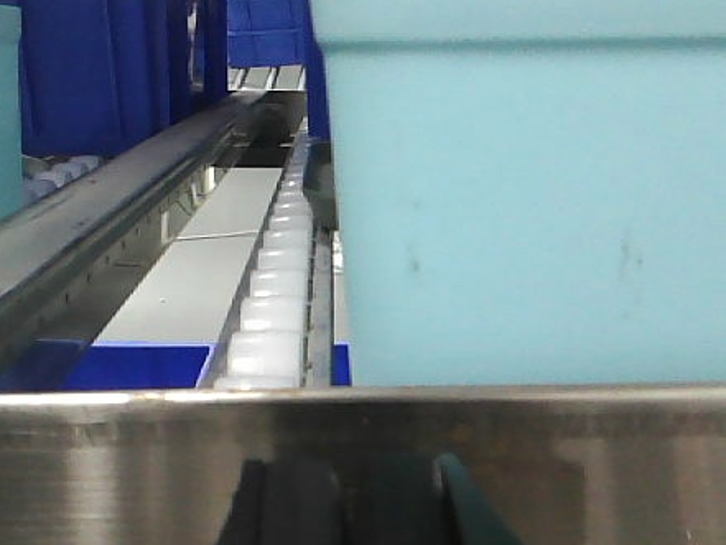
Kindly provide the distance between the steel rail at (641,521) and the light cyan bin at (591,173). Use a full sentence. The steel rail at (641,521) and the light cyan bin at (591,173) sit about 0.085 meters from each other.
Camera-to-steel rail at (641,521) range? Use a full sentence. The steel rail at (641,521) sits 0.199 meters from the camera.
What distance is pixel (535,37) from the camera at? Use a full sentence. From the viewpoint of this photo, pixel (535,37) is 0.185 meters away.
